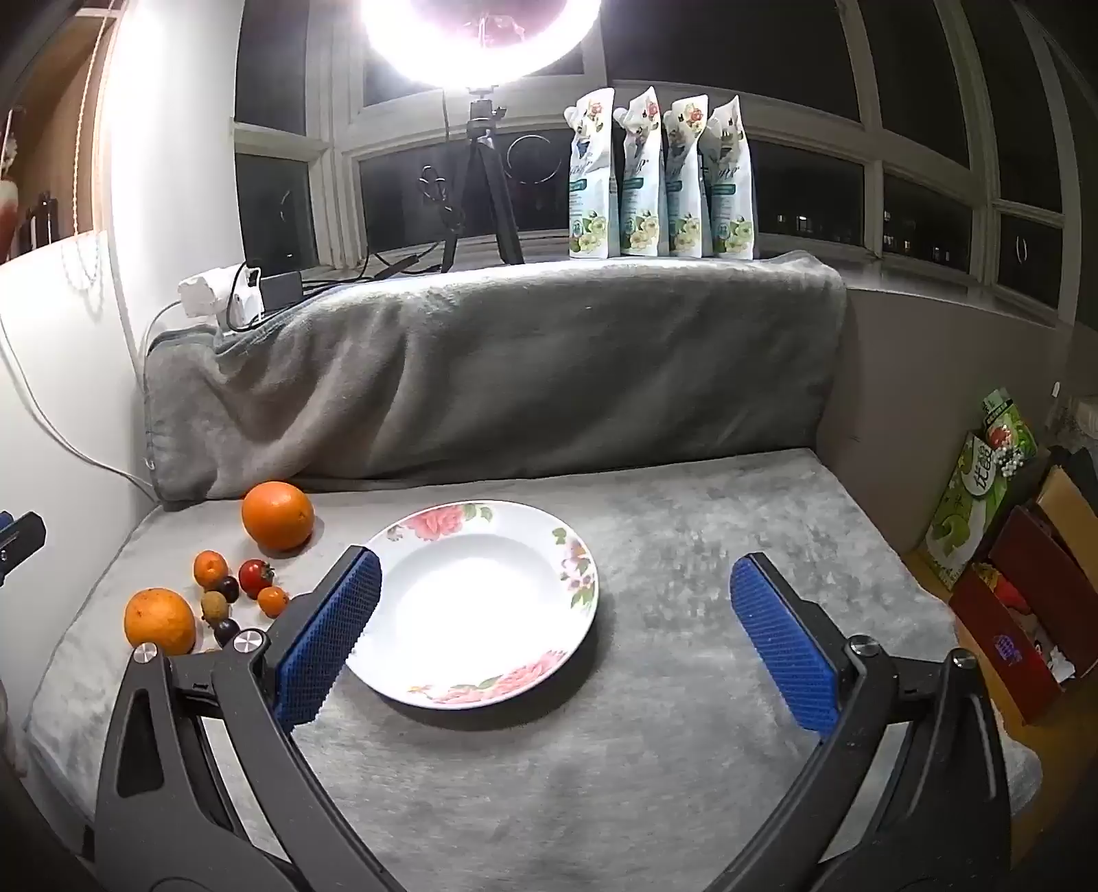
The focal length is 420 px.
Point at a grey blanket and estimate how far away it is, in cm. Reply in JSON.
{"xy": [539, 370], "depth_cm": 36.6}
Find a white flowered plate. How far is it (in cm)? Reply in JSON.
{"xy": [489, 589], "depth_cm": 28.6}
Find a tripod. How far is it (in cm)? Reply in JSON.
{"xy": [482, 116], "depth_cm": 36.3}
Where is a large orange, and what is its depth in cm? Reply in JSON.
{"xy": [276, 512], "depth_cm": 30.9}
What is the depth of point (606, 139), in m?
0.407
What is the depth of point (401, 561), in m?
0.298
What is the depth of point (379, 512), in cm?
37.7
